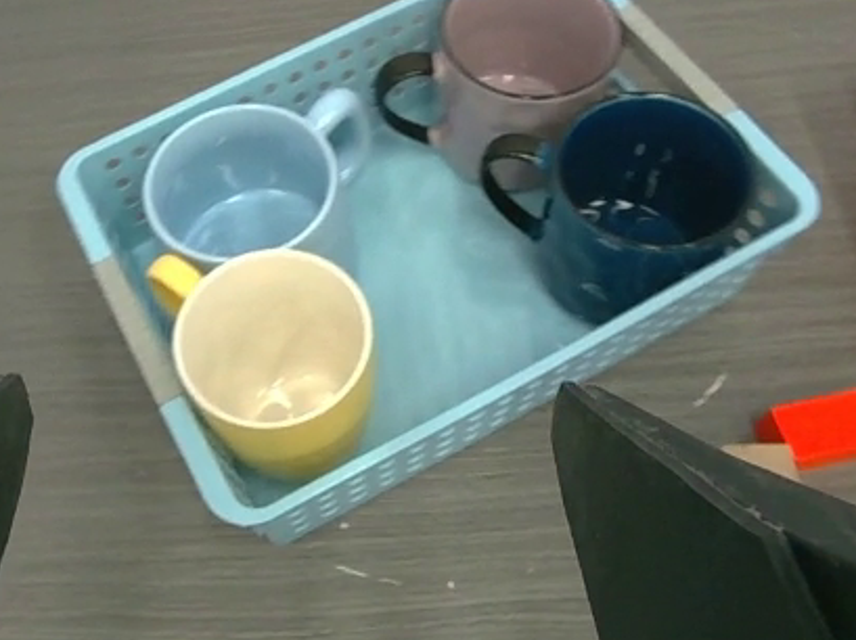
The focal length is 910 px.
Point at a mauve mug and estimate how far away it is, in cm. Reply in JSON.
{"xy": [522, 61], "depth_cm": 45.5}
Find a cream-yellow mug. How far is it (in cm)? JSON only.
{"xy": [275, 339], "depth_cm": 37.8}
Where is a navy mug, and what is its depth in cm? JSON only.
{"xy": [651, 162], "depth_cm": 44.3}
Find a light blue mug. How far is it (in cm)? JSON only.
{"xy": [250, 170], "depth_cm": 46.1}
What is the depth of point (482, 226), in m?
0.49
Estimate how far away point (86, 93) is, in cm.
57.5
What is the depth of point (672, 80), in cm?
43.6
